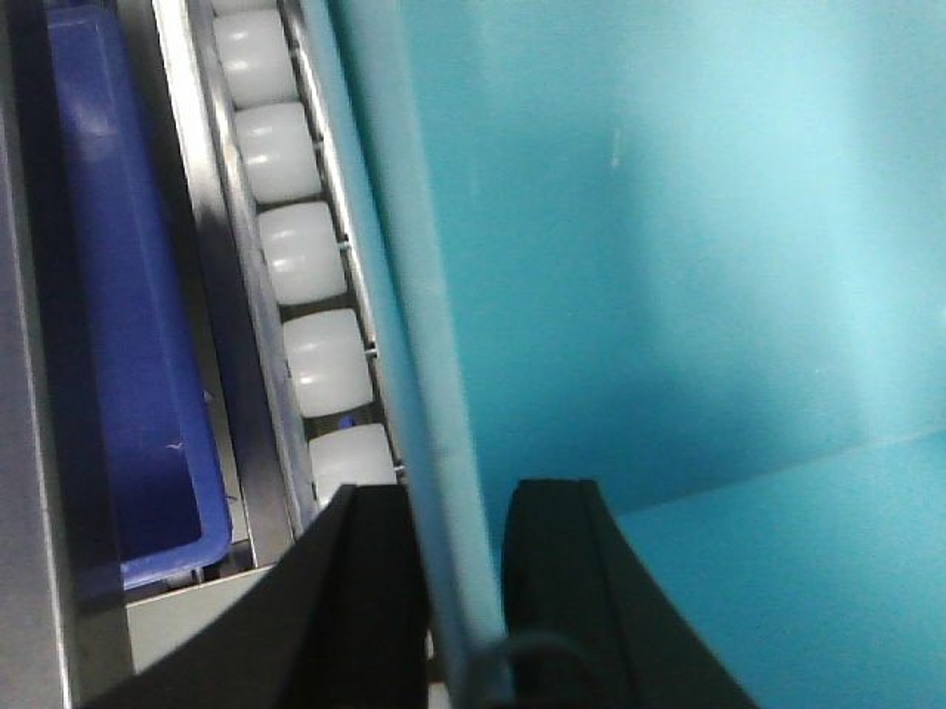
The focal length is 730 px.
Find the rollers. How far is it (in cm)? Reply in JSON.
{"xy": [305, 251], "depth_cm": 24.5}
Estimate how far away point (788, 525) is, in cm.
20.9
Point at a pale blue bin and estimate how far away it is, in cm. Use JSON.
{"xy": [665, 268], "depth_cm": 20.9}
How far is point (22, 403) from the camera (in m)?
0.21
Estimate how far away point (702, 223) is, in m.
0.20
